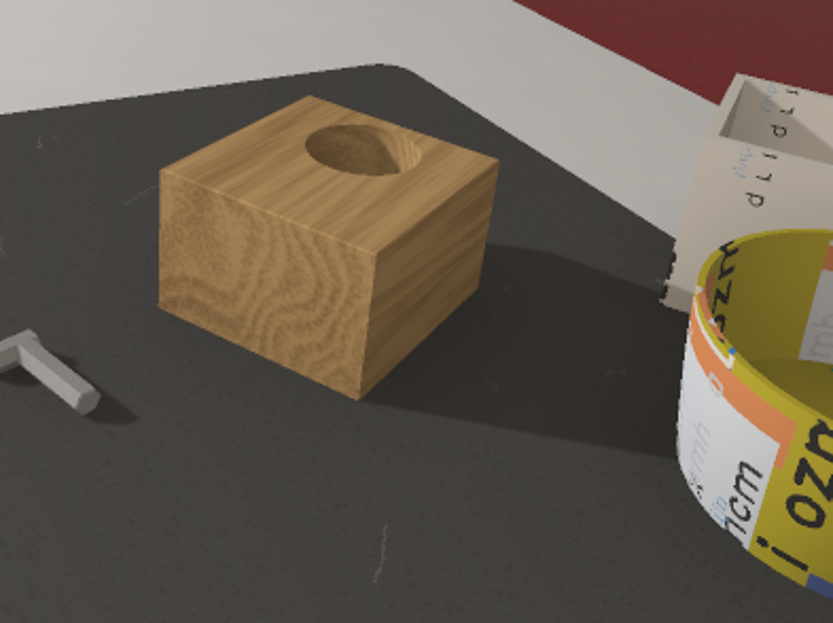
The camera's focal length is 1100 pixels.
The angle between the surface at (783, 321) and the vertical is 8°.
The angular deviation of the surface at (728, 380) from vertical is 4°.
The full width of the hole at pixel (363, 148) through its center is 3.9cm.
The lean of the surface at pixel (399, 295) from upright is 0°.
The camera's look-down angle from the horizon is 33°.
